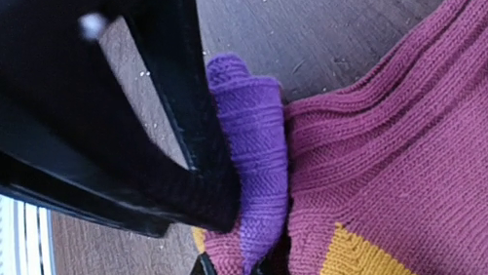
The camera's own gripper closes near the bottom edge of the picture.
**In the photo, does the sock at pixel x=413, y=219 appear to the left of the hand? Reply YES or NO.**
NO

